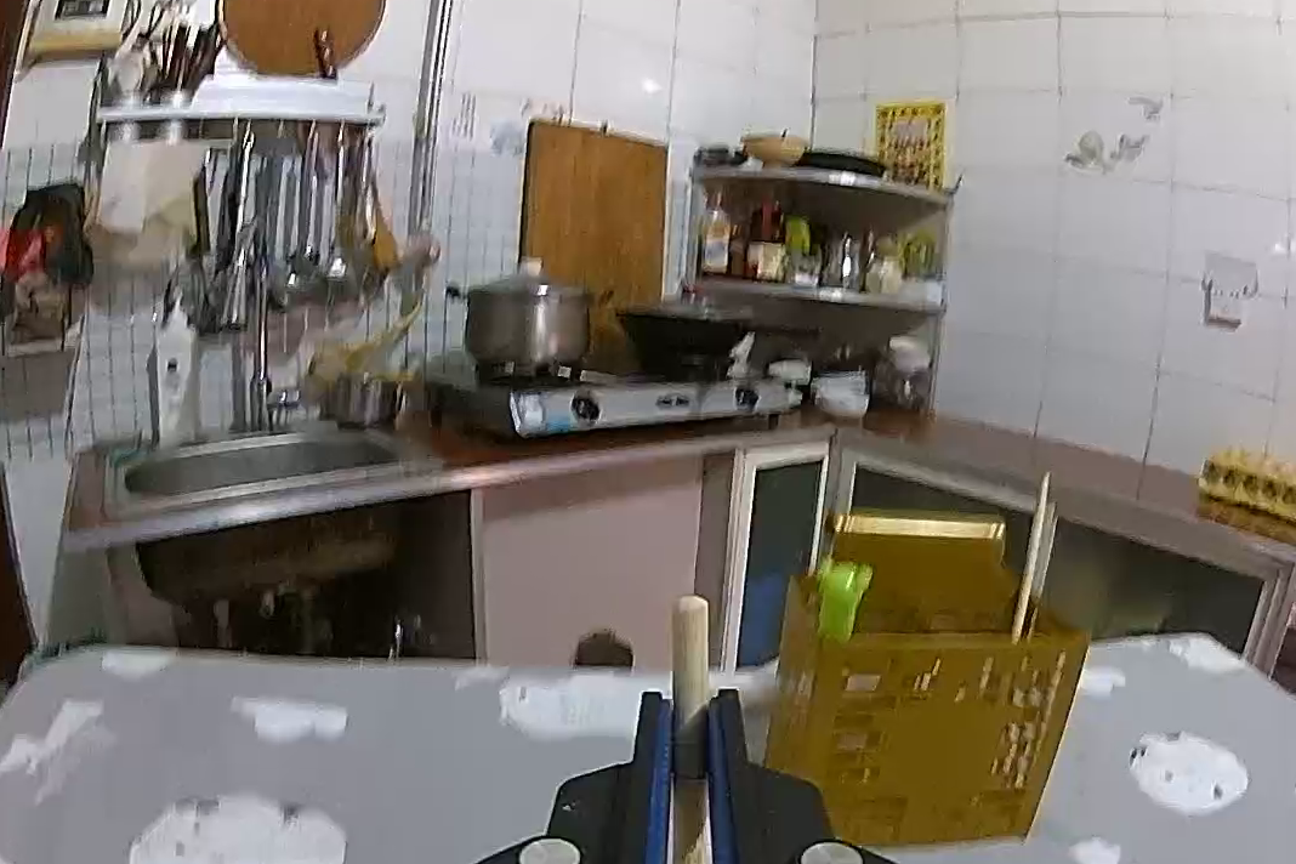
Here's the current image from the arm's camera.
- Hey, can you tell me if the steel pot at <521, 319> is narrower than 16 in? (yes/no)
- Yes.
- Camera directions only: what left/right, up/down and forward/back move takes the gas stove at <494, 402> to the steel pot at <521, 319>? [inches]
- 1.0 in right, 6.6 in up, 2.8 in forward.
